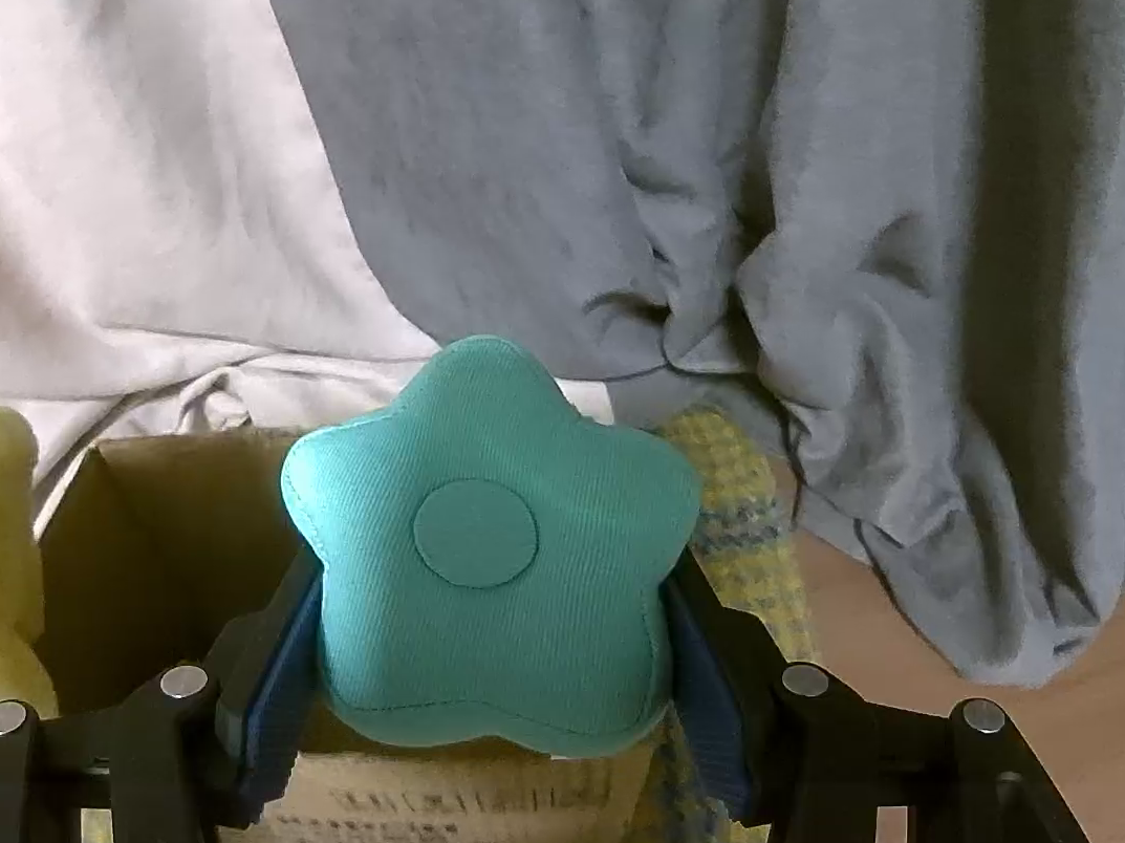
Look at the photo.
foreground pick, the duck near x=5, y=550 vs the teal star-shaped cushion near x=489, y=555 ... teal star-shaped cushion
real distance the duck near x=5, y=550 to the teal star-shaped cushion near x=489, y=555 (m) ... 0.129
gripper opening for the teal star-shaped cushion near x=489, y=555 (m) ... 0.063
